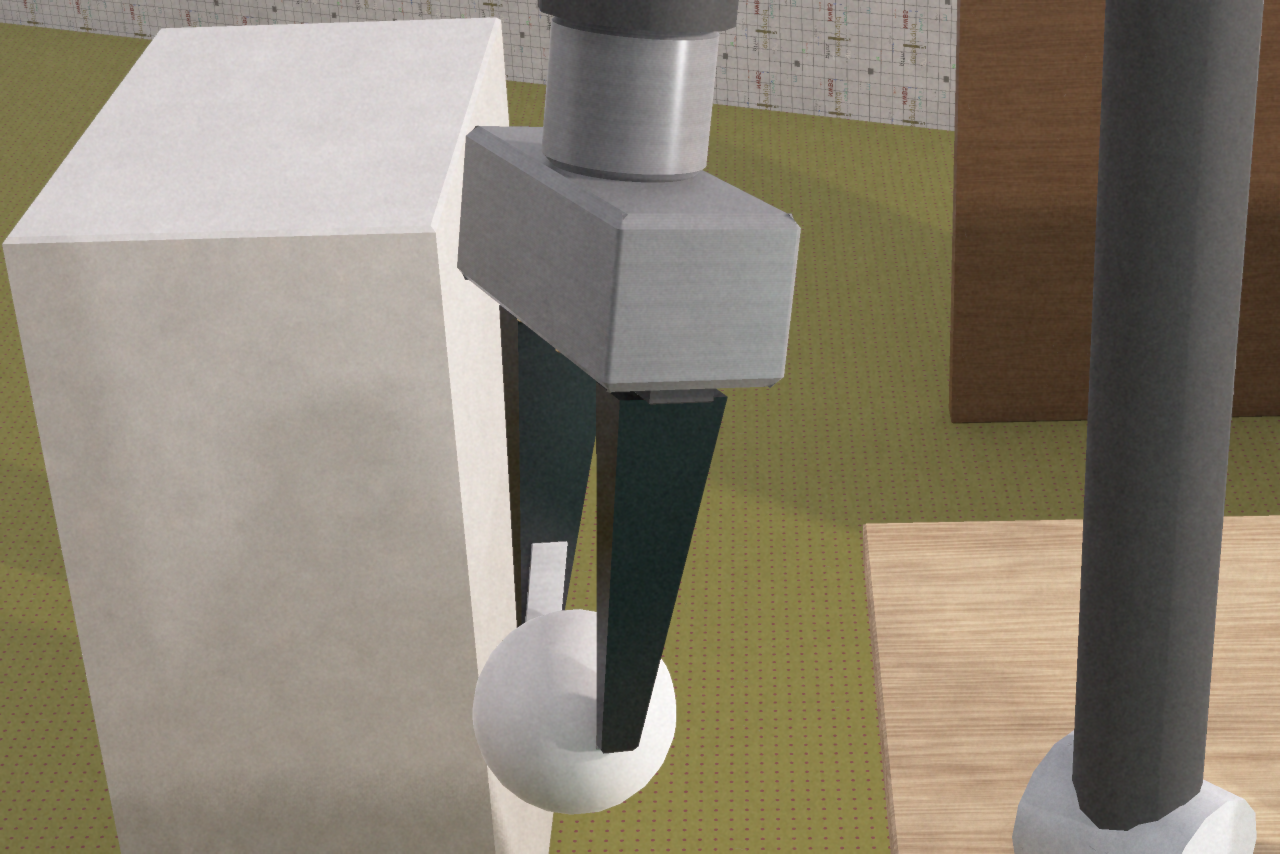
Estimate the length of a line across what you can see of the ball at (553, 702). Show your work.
True span ≈ 6.5 cm
Opposite edges: (489, 656), (653, 773)
Span in the image = √((653 - 489)² + (773 - 656)²) = 201 px
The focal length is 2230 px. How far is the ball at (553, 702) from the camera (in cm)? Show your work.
Distance from the camera = focal length × true span / span in the image = 2230 × 6.5 / 201 = 72.1 cm
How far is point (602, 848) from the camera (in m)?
2.40
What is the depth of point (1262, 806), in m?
1.23
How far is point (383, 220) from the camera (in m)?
1.68
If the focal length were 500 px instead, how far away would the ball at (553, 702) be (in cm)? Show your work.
Distance from the camera = focal length × true span / span in the image = 500 × 6.5 / 201 = 16.2 cm
